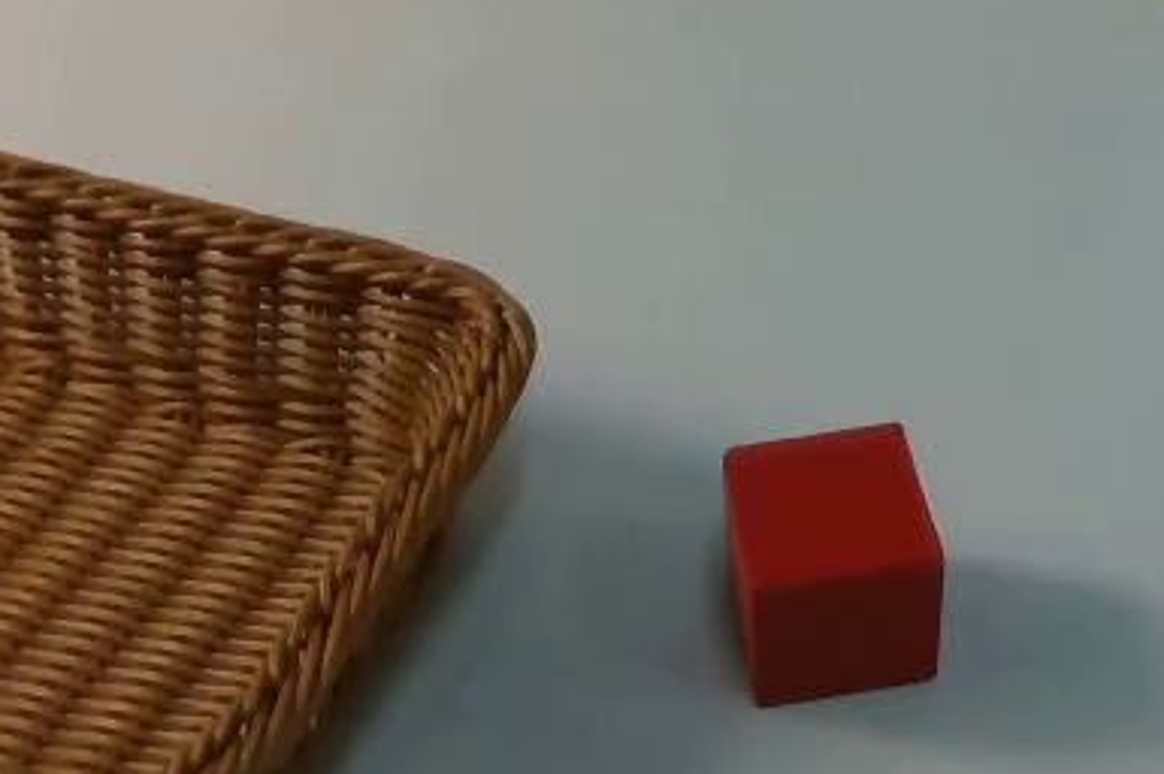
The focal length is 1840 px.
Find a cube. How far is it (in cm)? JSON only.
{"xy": [835, 560], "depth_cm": 46.0}
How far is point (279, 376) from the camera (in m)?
0.539
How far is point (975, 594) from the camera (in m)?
0.518
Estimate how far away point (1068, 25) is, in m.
0.708
